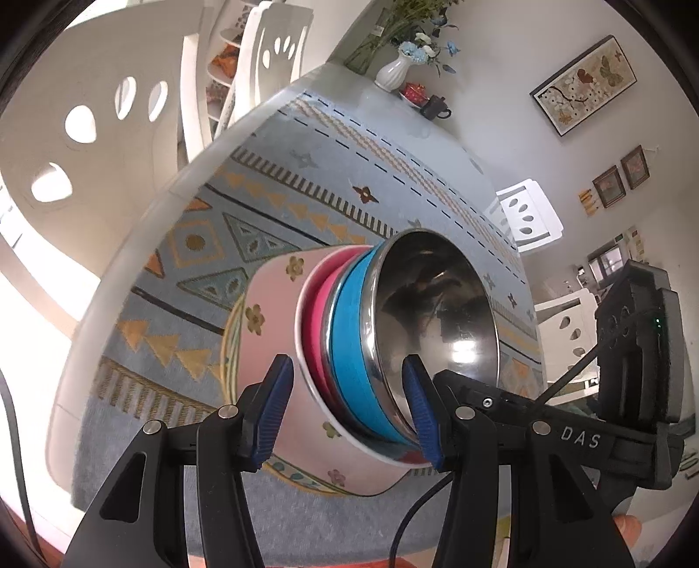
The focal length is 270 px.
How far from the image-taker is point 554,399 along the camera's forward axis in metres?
0.613

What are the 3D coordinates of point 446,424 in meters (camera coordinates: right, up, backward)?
(0.031, -0.041, -0.072)

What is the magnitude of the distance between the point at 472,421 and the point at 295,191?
11.50 inches

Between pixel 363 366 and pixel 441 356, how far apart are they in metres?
0.096

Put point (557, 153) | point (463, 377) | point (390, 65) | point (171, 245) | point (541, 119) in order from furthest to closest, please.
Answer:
point (557, 153) > point (541, 119) > point (390, 65) > point (171, 245) > point (463, 377)

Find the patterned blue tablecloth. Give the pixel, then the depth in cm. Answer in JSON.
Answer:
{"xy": [306, 197], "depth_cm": 29.9}

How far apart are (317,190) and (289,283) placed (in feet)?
0.572

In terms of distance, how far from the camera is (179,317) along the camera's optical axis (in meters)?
0.174

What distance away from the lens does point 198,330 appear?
178 mm

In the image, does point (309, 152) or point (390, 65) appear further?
point (390, 65)

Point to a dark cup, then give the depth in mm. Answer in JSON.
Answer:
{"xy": [435, 107], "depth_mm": 812}

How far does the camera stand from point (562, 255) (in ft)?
4.468

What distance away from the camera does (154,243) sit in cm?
18.2

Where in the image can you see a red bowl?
(317, 313)

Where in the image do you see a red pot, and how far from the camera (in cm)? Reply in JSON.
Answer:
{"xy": [413, 93], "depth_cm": 76.5}

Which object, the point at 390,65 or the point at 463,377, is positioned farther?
the point at 390,65

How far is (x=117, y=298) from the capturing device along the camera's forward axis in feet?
0.485

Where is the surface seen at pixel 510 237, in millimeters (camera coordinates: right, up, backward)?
(505, 168, -709)

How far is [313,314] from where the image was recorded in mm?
127

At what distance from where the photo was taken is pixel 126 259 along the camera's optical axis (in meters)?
0.162

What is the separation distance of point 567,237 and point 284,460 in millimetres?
1849
